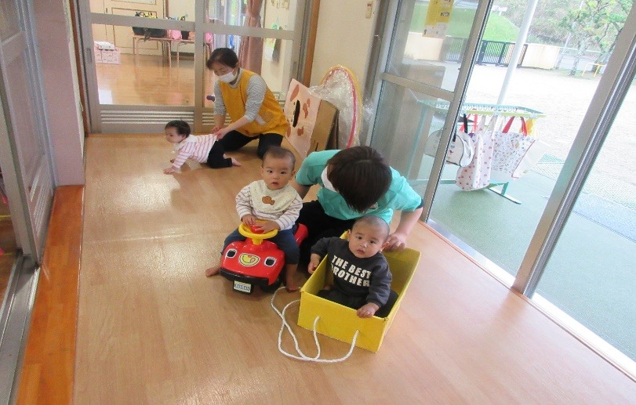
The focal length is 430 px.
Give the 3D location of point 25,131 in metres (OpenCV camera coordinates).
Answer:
(-1.34, -0.32, 1.98)

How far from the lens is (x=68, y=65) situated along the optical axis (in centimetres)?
226

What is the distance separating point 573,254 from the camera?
265 centimetres

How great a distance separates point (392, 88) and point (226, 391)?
2365 millimetres

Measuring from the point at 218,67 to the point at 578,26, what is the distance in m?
2.34

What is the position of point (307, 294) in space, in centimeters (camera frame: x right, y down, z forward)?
(-4, 33, 154)

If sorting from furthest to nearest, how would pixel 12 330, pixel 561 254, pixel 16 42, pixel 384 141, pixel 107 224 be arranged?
pixel 384 141 > pixel 561 254 > pixel 107 224 > pixel 16 42 > pixel 12 330

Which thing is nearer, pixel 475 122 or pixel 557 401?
pixel 557 401

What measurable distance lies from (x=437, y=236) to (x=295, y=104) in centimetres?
165

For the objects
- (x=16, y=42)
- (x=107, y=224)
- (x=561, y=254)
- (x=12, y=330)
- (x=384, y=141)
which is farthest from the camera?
(x=384, y=141)

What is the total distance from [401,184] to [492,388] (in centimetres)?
83

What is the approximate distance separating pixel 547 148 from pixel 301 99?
1.81m

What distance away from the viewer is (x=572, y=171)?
179 centimetres

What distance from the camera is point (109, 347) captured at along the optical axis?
4.69 ft

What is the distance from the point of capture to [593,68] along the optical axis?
2.30 m

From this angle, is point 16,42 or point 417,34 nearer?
point 16,42

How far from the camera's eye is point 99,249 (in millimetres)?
1947

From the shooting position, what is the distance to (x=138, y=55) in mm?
4941

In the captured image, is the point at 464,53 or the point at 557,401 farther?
the point at 464,53

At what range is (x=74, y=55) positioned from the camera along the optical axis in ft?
9.84

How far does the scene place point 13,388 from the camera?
4.03 ft

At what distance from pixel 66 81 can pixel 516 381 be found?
2.50 meters

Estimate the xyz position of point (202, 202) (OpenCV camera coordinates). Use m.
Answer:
(-0.67, 0.00, 2.52)
